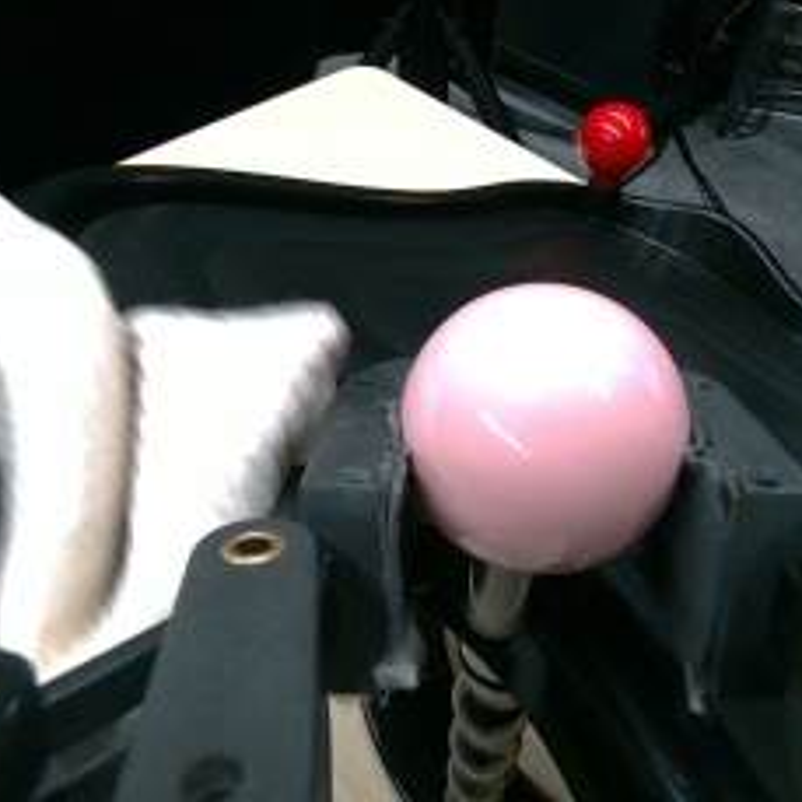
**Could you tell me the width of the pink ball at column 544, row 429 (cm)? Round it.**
Around 3 cm

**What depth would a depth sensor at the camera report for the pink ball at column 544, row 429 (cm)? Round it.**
Around 8 cm

